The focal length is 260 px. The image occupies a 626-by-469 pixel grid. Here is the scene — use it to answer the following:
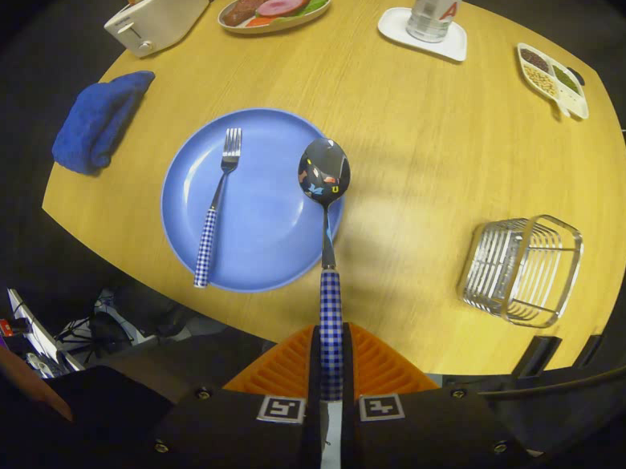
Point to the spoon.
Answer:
(327, 248)

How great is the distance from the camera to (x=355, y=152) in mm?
276

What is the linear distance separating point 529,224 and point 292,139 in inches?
9.81

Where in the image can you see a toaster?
(156, 14)

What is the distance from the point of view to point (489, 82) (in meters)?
0.247

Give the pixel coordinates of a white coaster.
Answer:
(400, 27)

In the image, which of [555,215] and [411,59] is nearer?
[555,215]

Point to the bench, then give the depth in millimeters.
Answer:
[408, 135], 267 millimeters

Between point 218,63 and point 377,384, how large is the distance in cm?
46.3

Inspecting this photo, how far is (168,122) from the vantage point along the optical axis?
12.18 inches

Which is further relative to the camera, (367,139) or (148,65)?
(148,65)

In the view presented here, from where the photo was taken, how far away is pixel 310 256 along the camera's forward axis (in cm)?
25.3

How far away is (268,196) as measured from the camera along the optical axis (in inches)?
10.92

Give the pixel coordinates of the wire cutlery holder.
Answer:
(522,270)

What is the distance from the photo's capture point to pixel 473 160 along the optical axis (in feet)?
0.833

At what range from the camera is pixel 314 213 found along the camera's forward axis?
0.266 metres

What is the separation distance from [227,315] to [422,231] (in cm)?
25.0

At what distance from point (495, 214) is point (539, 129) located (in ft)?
0.573

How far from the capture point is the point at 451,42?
9.92 inches

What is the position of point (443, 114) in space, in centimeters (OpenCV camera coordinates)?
(15.6, -16.8, 25.9)

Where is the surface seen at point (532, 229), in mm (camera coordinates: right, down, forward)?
(164, -2, 148)

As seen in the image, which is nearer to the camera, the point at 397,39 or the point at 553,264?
the point at 553,264

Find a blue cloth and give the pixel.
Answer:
[99, 120]
